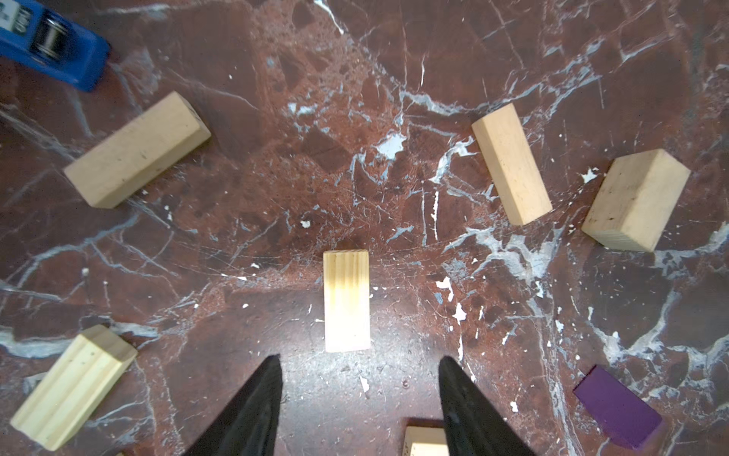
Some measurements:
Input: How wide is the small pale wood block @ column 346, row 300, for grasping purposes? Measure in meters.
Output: roughly 0.029 meters
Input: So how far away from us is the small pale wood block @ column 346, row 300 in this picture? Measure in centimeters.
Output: About 16.5 centimeters from the camera.
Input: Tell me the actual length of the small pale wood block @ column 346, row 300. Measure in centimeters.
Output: Around 6.2 centimeters long.
